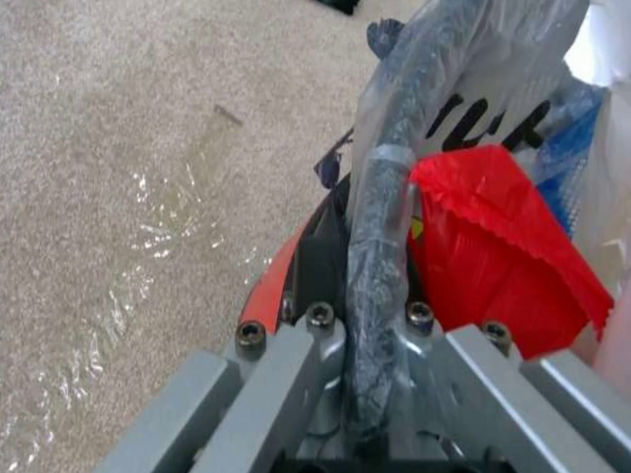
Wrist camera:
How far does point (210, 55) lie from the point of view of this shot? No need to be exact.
Approx. 520 millimeters

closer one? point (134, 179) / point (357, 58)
Point (134, 179)

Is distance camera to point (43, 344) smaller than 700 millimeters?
Yes

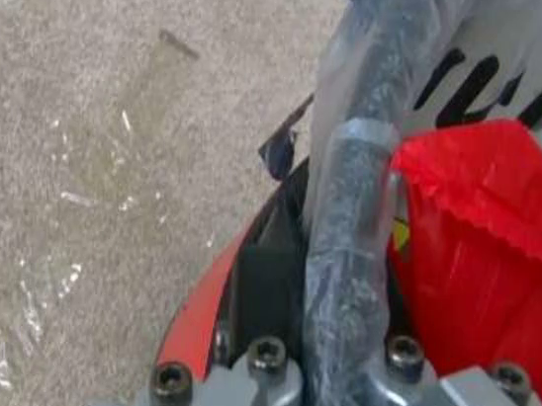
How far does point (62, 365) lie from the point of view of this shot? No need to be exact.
Approx. 332 millimeters

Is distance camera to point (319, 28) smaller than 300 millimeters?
No

